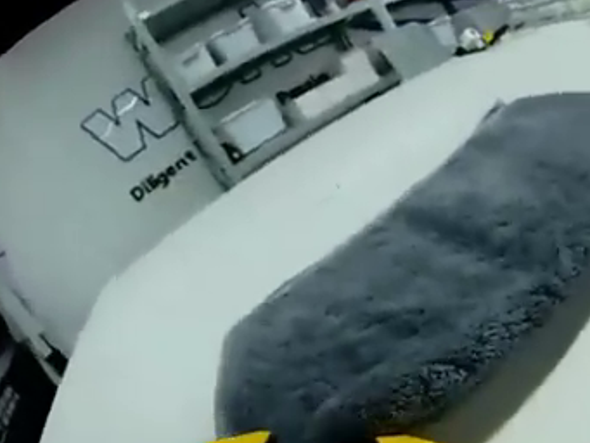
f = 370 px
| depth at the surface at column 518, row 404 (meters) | 0.105 |
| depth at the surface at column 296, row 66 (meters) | 2.796 |
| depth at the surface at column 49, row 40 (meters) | 2.071 |
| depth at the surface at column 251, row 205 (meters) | 0.669 |
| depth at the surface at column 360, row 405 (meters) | 0.116 |
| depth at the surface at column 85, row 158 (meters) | 2.275 |
